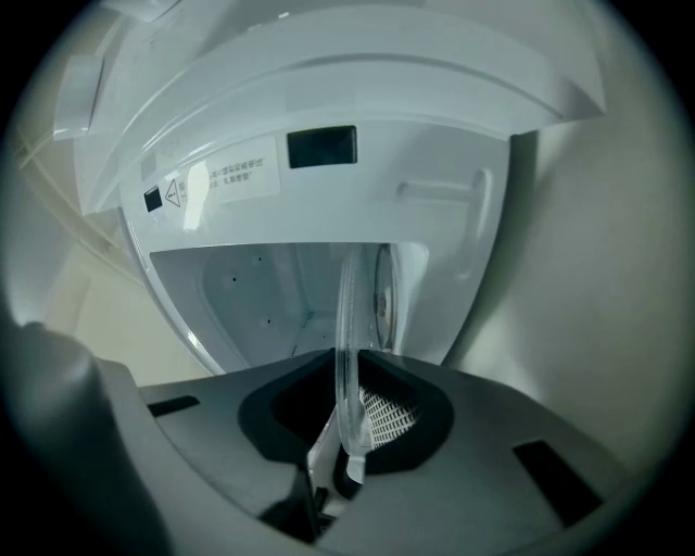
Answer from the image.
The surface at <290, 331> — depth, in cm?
Maybe 35 centimeters.

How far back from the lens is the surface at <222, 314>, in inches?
Looks like 6 inches.

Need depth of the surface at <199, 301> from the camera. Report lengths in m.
It's 0.12 meters away.

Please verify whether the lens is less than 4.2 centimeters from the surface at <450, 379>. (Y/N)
N

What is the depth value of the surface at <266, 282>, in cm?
The depth is 28 centimeters.

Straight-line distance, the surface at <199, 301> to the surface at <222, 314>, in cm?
I get 5 centimeters.

